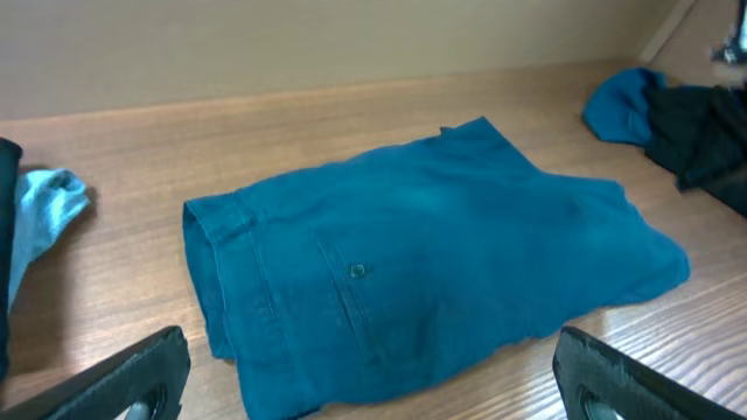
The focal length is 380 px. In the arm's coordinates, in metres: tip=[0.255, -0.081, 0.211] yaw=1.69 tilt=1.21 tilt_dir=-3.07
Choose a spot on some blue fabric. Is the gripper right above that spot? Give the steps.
Blue fabric: at (398, 258)
Where the gripper would land: below the image
Error right in the image: about 0.043 m
Error up in the image: about 0.159 m
Image right, in the arm's axes = (cos(yaw), sin(yaw)) = (cos(1.69), sin(1.69)) = (-0.119, 0.993)
Image up, in the arm's axes = (-sin(yaw), cos(yaw)) = (-0.993, -0.119)
Move = error right * image right + error up * image up = 0.043 * (-0.119, 0.993) + 0.159 * (-0.993, -0.119) = (-0.163, 0.024) m
Target = tip + move = (0.255, -0.081) + (-0.163, 0.024) = (0.092, -0.057) m
Length of the move = sqrt((-0.163)^2 + 0.024^2) = 0.165 m
Lined up (within 0.02 m)? 0.165 >= 0.02, so no
